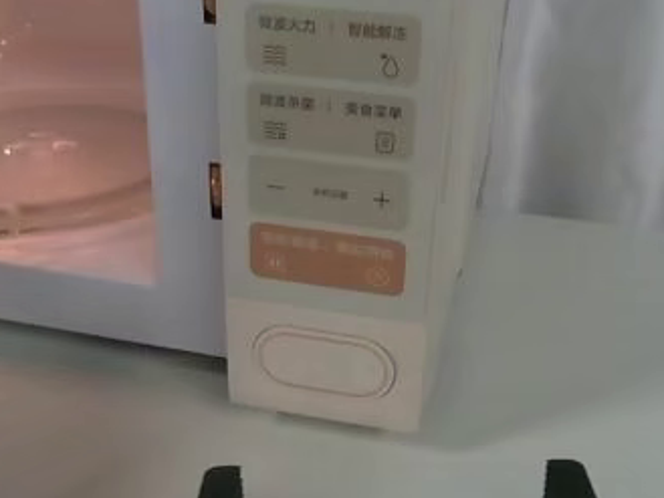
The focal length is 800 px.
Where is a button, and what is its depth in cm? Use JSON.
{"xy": [309, 359], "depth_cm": 31.5}
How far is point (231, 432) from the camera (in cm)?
33.7
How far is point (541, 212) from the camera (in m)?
0.638
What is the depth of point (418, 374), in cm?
30.9
